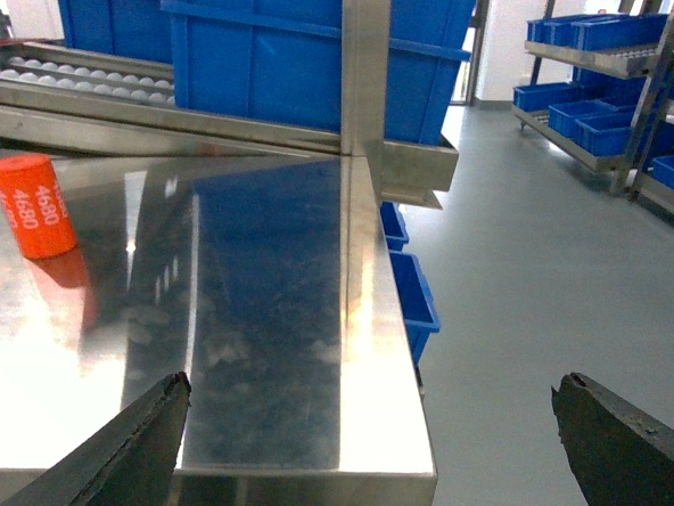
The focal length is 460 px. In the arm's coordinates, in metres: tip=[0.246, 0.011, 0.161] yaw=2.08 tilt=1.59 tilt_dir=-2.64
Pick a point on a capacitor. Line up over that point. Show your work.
Capacitor: at (32, 206)
Going straight down, the gripper lands: below the image
Offset right in the image ≈ -0.268 m
Offset up in the image ≈ 0.296 m
Image right, in the arm's axes = (cos(yaw), sin(yaw)) = (cos(2.08), sin(2.08)) = (-0.487, 0.873)
Image up, in the arm's axes = (-sin(yaw), cos(yaw)) = (-0.873, -0.487)
Move = offset right * image right + offset up * image up = -0.268 * (-0.487, 0.873) + 0.296 * (-0.873, -0.487) = (-0.128, -0.378) m
Goal = tip + move = (0.246, 0.011) + (-0.128, -0.378) = (0.118, -0.367) m
Length of the move = sqrt((-0.128)^2 + (-0.378)^2) = 0.399 m
Lined up before the move (within 0.02 m)? 0.399 >= 0.02, so no
